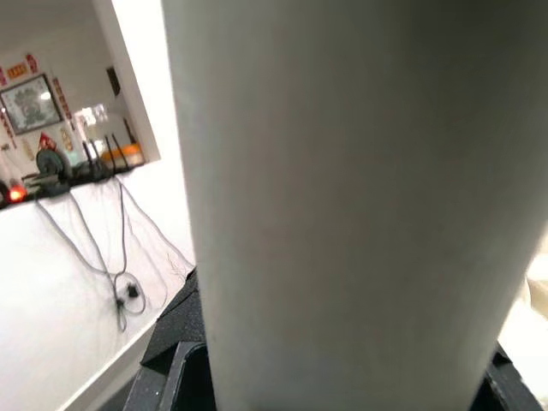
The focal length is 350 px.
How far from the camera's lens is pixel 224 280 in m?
0.05

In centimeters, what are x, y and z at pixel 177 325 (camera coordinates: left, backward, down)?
(2.0, -7.2, 2.6)

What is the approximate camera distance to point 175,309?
77 mm

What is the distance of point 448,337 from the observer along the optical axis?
0.172ft

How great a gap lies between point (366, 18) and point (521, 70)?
0.060ft

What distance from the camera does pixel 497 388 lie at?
0.197 ft

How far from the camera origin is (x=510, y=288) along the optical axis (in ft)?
0.17

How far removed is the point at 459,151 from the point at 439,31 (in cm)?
1.3

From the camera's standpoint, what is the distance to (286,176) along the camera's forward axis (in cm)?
4.3

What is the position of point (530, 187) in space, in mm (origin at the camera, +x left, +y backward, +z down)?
(-33, -44, -2)

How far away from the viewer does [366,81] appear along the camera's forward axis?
0.04m

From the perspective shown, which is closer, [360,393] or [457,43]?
[457,43]

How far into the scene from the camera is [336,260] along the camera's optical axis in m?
0.05

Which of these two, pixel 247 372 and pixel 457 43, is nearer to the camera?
pixel 457 43

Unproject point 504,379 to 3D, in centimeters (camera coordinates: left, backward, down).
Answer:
(-4.0, -6.1, 3.1)

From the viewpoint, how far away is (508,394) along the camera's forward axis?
59 millimetres

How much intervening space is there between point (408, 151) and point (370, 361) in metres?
0.03

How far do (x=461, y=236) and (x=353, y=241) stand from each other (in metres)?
0.01

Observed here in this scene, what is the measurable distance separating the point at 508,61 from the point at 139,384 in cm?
7.4

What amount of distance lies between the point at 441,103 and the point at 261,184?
0.075 ft
